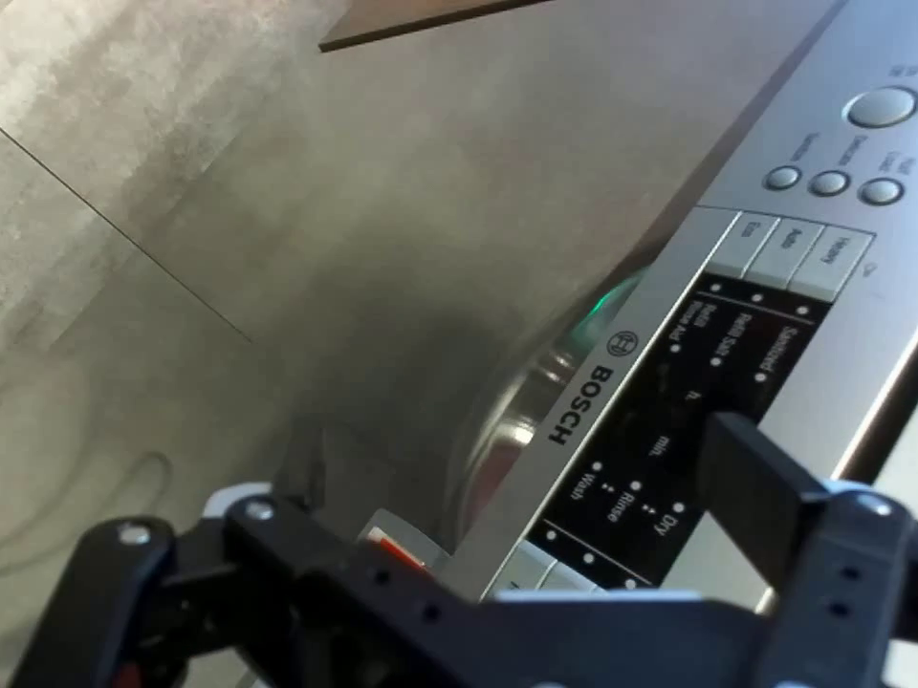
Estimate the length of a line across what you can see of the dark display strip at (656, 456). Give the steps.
Actual size: about 12.2 cm
Edges: (584, 575), (760, 287)
Apparent size = sqrt((760 - 584)^2 + (575 - 287)^2) = 338 px
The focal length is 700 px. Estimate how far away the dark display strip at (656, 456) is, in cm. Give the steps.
Depth = focal length * actual size / apparent size = 700 * 12.2 / 338 = 25.3 cm
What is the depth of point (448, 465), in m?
0.312
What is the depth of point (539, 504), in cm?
25.5
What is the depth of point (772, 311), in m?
0.248
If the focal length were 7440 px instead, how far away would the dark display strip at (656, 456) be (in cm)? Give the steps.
Depth = focal length * actual size / apparent size = 7440 * 12.2 / 338 = 268.5 cm
